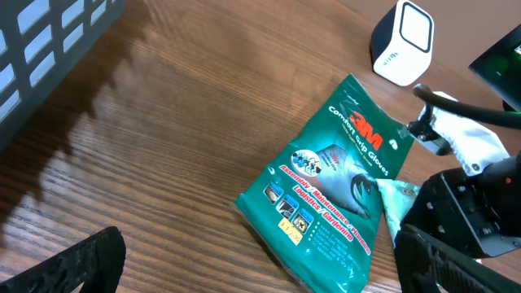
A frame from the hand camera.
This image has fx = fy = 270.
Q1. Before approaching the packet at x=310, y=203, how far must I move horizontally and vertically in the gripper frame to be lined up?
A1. Right: 4.4 centimeters; down: 7.7 centimeters.

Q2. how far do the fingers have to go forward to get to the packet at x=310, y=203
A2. 11.8 centimeters.

